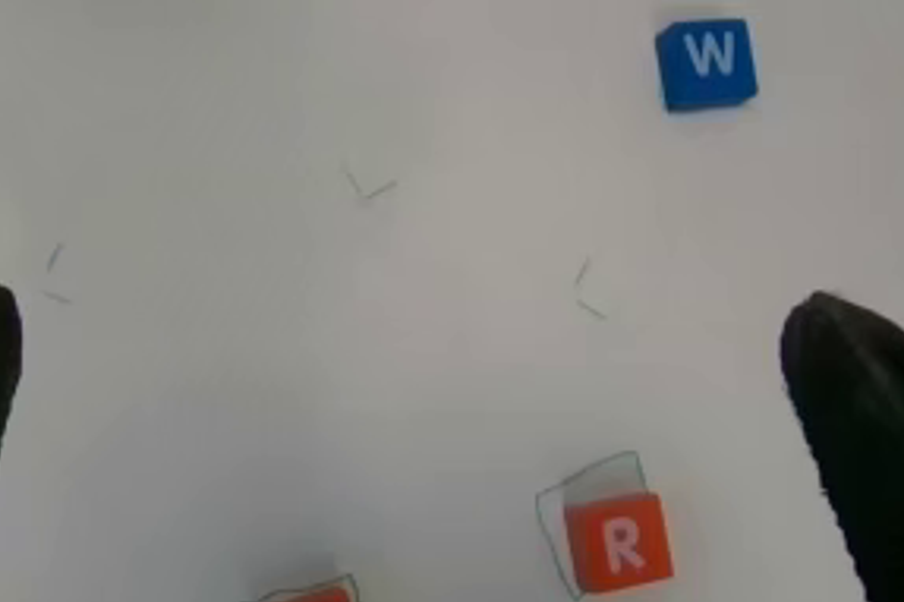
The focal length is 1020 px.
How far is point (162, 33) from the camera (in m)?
0.346
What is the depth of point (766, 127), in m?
0.386
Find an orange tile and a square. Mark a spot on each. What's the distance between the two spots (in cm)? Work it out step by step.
Orange tile: at (618, 534), depth ≈ 34.4 cm
Square: at (707, 45), depth ≈ 36.6 cm
Difference in the image plane ≈ 17.7 cm
Depth difference = 36.6 − 34.4 = 2.2 cm
Distance = √(difference in the image plane² + depth difference²) = √(17.7² + 2.2²) = 17.8 cm
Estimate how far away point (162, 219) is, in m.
0.340
